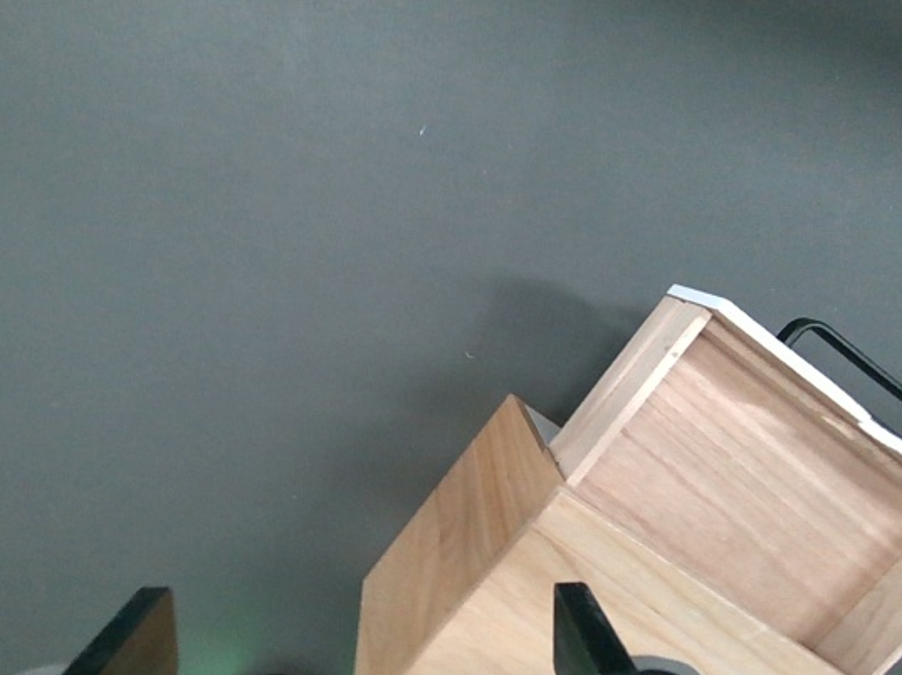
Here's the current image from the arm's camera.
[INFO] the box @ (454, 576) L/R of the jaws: Right.
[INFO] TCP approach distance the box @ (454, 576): 32 cm.
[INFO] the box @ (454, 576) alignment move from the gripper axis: 4 cm right, then 12 cm down.
